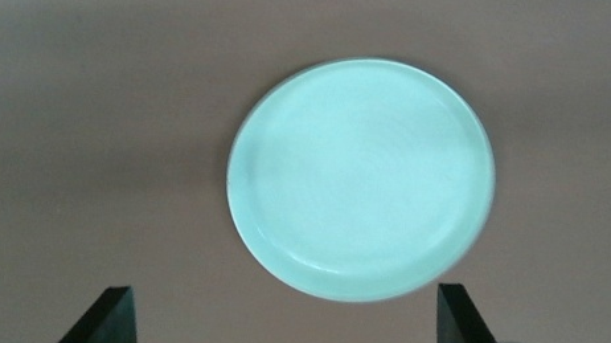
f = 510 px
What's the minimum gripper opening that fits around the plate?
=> Around 7.5 inches.
